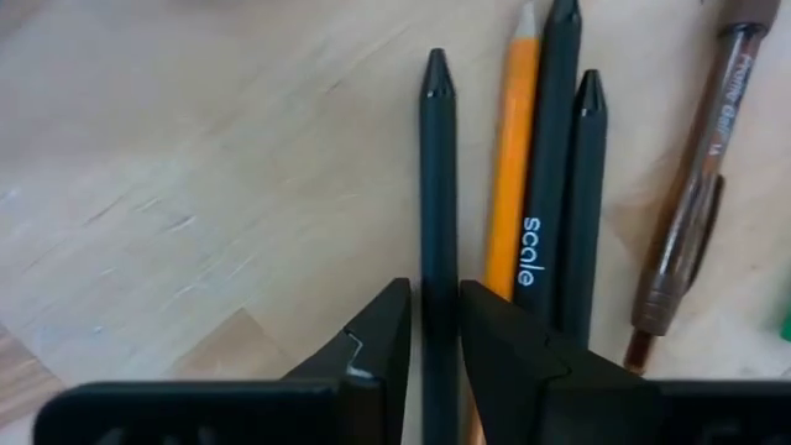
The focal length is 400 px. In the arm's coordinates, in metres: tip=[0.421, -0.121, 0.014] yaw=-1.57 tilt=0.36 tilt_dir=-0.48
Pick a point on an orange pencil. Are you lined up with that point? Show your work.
Orange pencil: at (509, 173)
Going straight down, the gripper lands at: (435, 297)
Offset right in the image ≈ 0.018 m
Offset up in the image ≈ 0.034 m
Image right, in the arm's axes = (cos(yaw), sin(yaw)) = (cos(-1.57), sin(-1.57)) = (0.001, -1.000)
Image up, in the arm's axes = (-sin(yaw), cos(yaw)) = (1.000, 0.001)
Move = offset right × image right + offset up × image up = 0.018 × (0.001, -1.000) + 0.034 × (1.000, 0.001) = (0.034, -0.018) m
New position = tip + move = (0.421, -0.121) + (0.034, -0.018) = (0.455, -0.139) m
Length of the move = √(0.034² + (-0.018)²) = 0.038 m
Lined up (within 0.02 m)? 0.038 ≥ 0.02, so no
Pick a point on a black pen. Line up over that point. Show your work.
Black pen: at (435, 223)
Going straight down, the gripper lands at: (435, 297)
Offset right in the image ≈ -0.002 m
Offset up in the image ≈ 0.021 m
Image right, in the arm's axes = (cos(yaw), sin(yaw)) = (cos(-1.57), sin(-1.57)) = (0.001, -1.000)
Image up, in the arm's axes = (-sin(yaw), cos(yaw)) = (1.000, 0.001)
Move = offset right × image right + offset up × image up = -0.002 × (0.001, -1.000) + 0.021 × (1.000, 0.001) = (0.021, 0.002) m
New position = tip + move = (0.421, -0.121) + (0.021, 0.002) = (0.442, -0.119) m
Length of the move = √(0.021² + 0.002²) = 0.021 m
Already lined up (within 0.02 m)? 0.021 ≥ 0.02, so no
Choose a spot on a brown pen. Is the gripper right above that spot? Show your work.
Brown pen: at (698, 186)
Going straight down, the gripper lands at: (435, 297)
Offset right in the image ≈ 0.073 m
Offset up in the image ≈ 0.031 m
Image right, in the arm's axes = (cos(yaw), sin(yaw)) = (cos(-1.57), sin(-1.57)) = (0.001, -1.000)
Image up, in the arm's axes = (-sin(yaw), cos(yaw)) = (1.000, 0.001)
Move = offset right × image right + offset up × image up = 0.073 × (0.001, -1.000) + 0.031 × (1.000, 0.001) = (0.031, -0.073) m
New position = tip + move = (0.421, -0.121) + (0.031, -0.073) = (0.452, -0.194) m
Length of the move = √(0.031² + (-0.073)²) = 0.079 m
Lined up (within 0.02 m)? 0.079 ≥ 0.02, so no
